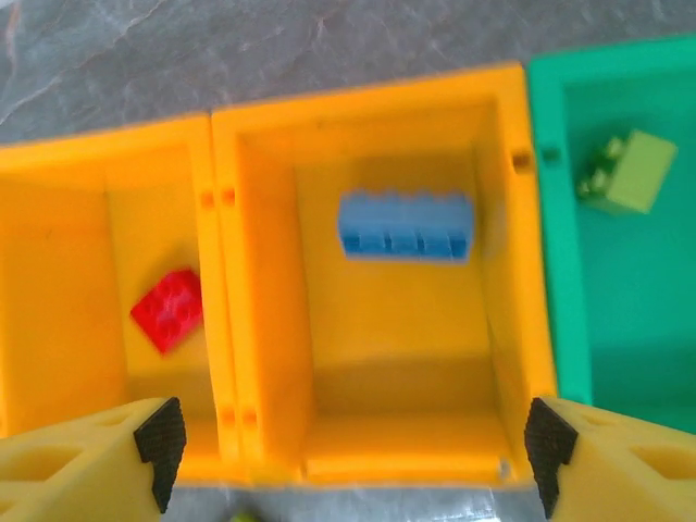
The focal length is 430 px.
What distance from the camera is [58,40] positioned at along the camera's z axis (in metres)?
0.267

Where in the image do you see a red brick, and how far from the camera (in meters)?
(166, 309), 0.235 meters

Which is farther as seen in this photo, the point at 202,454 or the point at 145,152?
the point at 202,454

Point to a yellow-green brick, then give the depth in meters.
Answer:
(629,172), 0.184 meters

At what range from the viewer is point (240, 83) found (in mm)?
248

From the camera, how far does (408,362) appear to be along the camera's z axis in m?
0.234

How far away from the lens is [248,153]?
0.579 ft

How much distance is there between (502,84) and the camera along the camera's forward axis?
151mm

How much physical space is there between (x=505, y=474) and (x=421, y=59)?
0.693ft

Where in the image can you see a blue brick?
[405, 225]

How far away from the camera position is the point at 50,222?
0.700 feet

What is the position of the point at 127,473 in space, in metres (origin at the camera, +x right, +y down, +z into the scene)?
(-0.039, 0.037, 0.072)

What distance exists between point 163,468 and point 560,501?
0.078m

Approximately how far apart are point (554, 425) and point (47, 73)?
0.336 meters

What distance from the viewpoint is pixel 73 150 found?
0.180 metres

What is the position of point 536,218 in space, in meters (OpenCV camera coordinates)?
(0.066, -0.014, 0.151)

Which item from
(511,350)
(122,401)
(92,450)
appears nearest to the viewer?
(92,450)

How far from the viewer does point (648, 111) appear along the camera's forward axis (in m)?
0.192

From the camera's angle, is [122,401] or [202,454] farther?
[122,401]

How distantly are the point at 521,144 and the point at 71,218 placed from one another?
22.6cm
